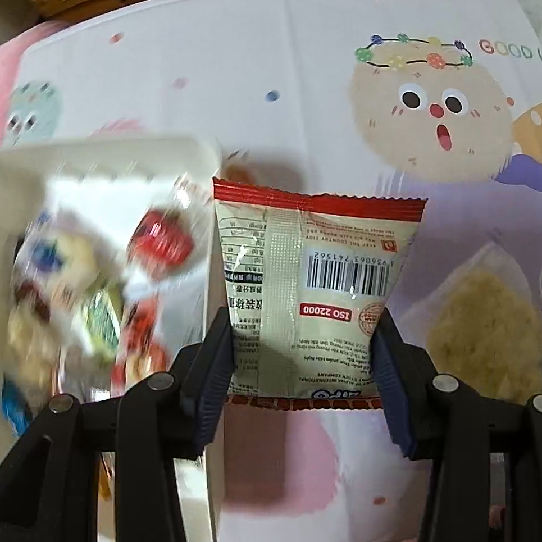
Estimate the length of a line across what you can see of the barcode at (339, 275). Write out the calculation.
Actual size ≈ 2.4 cm
Edge pixels: (307, 273), (387, 280)
Size in pixels = √((387 − 307)² + (280 − 273)²) = 80 px
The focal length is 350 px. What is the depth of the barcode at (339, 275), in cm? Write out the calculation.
Depth = focal length × actual size ÷ size in pixels = 350 × 2.4 ÷ 80 = 10.5 cm
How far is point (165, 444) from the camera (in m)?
0.061
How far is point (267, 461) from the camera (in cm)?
25.5
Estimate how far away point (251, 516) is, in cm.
24.7
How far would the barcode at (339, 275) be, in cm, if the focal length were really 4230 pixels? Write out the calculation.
Depth = focal length × actual size ÷ size in pixels = 4230 × 2.4 ÷ 80 = 126.9 cm
